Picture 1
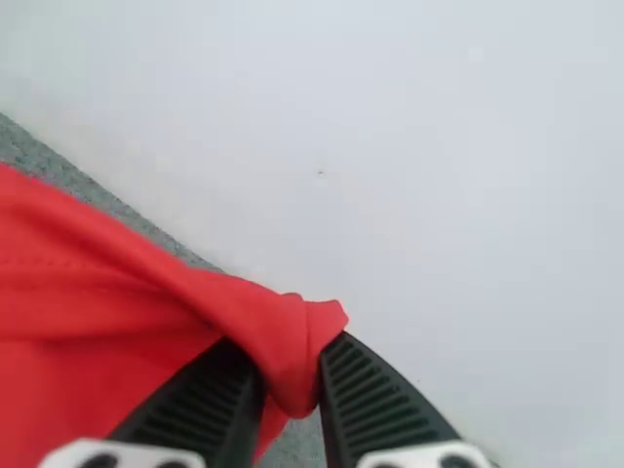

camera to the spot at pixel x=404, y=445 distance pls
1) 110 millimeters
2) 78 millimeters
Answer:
2
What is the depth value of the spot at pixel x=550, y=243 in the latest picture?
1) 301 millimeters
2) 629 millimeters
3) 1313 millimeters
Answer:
1
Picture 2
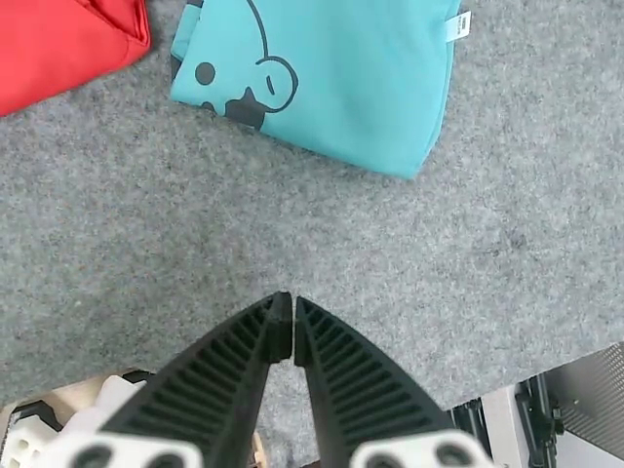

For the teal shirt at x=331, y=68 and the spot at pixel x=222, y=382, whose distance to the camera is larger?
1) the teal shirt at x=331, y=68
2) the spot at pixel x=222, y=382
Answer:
1
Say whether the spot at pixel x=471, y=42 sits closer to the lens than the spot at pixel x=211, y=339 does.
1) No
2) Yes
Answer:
1
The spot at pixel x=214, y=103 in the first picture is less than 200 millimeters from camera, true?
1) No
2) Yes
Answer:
1
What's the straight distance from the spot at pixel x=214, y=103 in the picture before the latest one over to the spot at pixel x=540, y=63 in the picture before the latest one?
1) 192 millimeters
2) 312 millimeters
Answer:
1
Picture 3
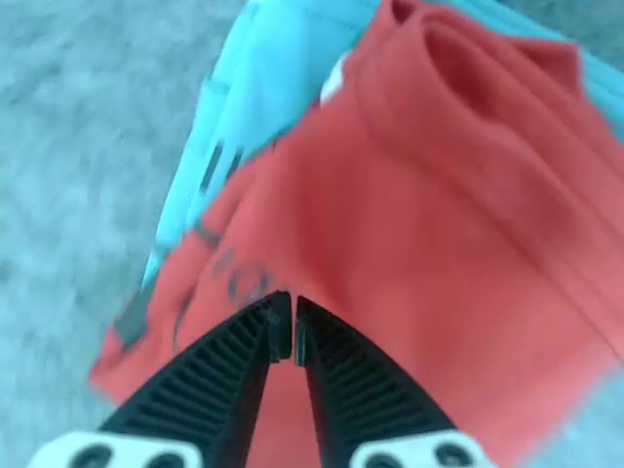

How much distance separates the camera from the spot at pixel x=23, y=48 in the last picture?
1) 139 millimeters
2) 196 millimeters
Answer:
1
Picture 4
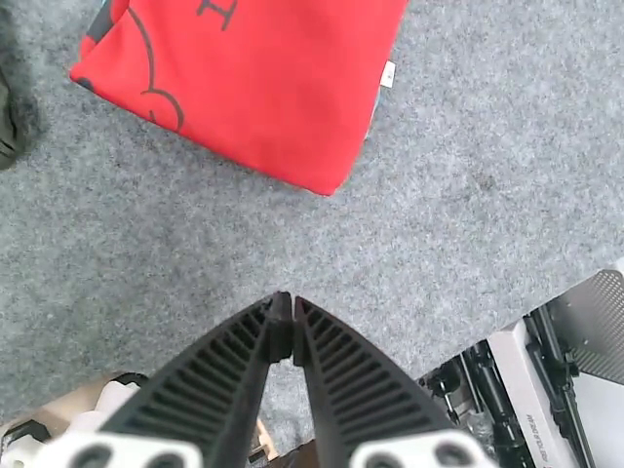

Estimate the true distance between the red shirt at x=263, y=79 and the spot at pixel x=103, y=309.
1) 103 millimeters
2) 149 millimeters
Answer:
2
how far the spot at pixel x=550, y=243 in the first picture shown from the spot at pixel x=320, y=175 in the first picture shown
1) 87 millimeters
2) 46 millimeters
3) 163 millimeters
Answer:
3
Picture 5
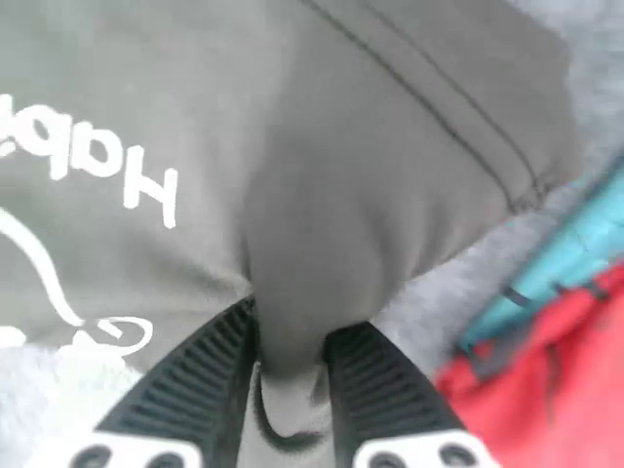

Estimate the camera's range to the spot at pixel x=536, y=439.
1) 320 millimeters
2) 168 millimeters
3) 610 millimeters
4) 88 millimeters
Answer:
2
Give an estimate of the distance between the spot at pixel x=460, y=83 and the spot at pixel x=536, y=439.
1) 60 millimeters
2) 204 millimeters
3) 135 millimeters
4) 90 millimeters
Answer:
3
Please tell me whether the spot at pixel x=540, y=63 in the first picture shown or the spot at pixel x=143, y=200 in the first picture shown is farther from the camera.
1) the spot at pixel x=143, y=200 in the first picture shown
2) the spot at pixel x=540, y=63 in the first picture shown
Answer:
1
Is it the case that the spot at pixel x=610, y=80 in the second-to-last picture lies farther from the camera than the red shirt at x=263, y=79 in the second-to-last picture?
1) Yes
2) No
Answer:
1
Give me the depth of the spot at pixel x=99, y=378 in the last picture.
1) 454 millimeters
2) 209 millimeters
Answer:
2
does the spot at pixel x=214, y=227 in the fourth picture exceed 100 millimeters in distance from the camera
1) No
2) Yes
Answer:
2
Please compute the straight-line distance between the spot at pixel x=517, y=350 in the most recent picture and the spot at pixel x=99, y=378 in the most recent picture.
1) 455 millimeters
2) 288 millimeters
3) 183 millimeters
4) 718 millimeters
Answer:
3
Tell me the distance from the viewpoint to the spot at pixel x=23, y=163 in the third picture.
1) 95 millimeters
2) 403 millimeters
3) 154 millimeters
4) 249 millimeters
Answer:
3
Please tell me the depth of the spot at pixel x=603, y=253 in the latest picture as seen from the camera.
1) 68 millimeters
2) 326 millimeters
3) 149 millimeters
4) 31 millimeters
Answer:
3
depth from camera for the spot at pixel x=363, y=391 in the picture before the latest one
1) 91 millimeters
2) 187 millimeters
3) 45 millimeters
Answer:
1
